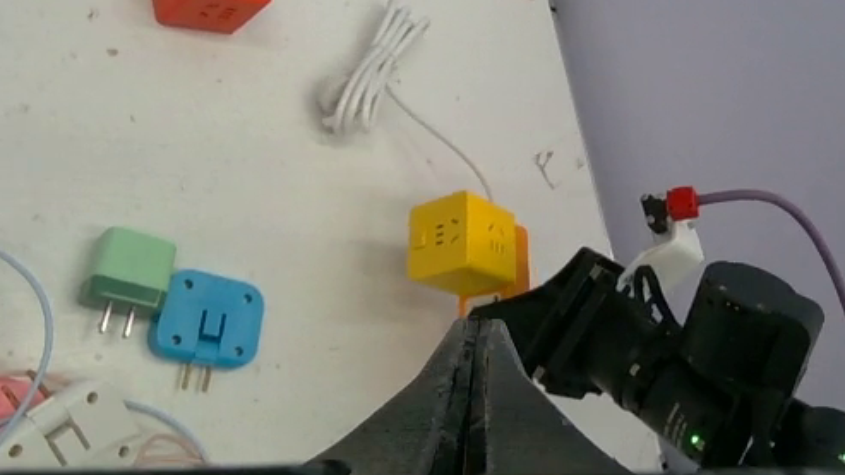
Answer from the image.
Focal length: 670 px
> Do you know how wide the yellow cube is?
0.078 metres
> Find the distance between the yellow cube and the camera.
0.474 metres
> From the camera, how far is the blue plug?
0.419 metres
